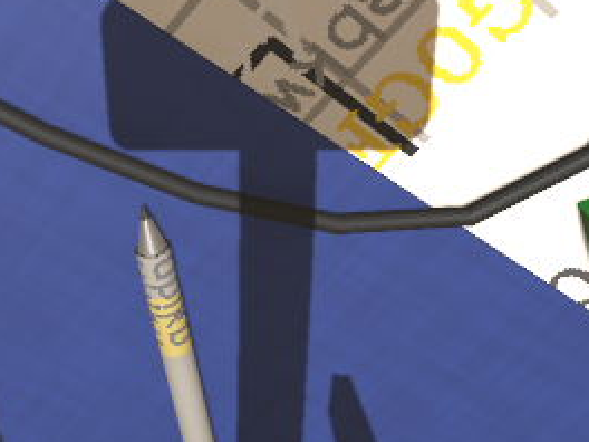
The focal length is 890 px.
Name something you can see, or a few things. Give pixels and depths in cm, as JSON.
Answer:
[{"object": "pen", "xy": [186, 394], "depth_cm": 19.8}]

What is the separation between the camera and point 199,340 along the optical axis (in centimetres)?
20.0

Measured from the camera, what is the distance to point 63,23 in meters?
0.156

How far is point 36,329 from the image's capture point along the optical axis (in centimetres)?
19.2

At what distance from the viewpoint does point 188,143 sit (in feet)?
0.569

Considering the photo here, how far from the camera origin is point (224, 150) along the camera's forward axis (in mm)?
175

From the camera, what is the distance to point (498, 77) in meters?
0.177
